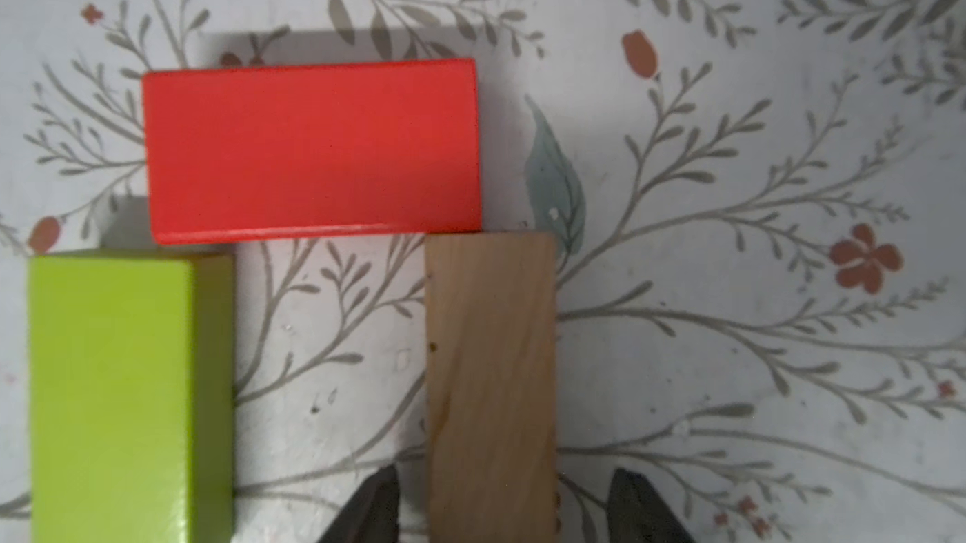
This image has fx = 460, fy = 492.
So if I just push forward from here, do I pass within 4 cm of the red block at (x=312, y=151)?
Options: No | Yes
=> No
How far off are the gripper fingertips from the lime green block at (x=118, y=424)?
Options: 12.2 cm | 19.5 cm | 7.6 cm
=> 7.6 cm
Distance between end-effector fingertips and the tan wooden block at (x=492, y=438)?
=> 1.9 cm
how far do I still have to push forward to be even with the red block at (x=312, y=151)
=> 1.8 cm
